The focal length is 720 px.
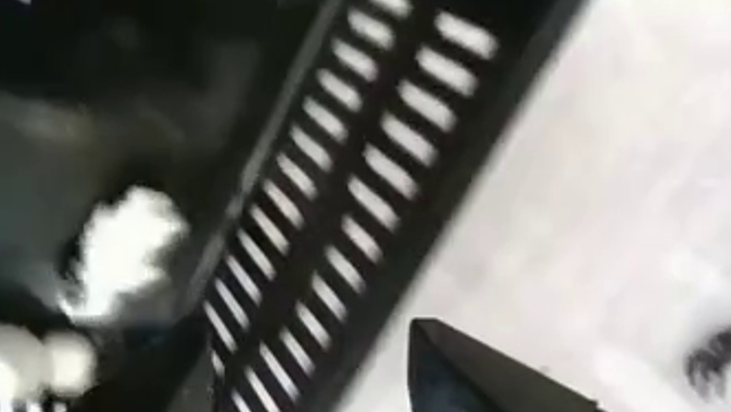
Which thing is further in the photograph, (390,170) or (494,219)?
(494,219)

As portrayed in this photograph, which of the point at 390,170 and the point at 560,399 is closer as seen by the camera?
the point at 560,399

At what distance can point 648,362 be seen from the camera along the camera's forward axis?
0.275 m

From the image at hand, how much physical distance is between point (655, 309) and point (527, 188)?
8.3 centimetres

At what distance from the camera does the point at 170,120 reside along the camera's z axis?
0.151 metres

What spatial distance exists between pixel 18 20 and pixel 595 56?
5.65 inches

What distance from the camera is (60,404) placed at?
6.30 inches

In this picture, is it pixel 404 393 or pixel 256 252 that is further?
pixel 404 393

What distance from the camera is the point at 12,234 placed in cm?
14.6

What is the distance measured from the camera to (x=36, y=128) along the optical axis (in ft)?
0.454

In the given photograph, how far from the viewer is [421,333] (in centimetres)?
10.2

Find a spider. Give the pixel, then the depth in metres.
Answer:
[727,355], 0.293 metres

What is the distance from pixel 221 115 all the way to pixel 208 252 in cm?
3.2

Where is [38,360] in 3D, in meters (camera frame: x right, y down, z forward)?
(-0.075, 0.035, 0.153)

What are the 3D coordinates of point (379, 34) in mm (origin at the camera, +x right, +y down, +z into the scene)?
(2, -33, 142)

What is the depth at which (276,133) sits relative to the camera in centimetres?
15.9

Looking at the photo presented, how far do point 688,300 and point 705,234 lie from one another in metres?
0.027

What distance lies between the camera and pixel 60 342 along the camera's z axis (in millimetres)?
158
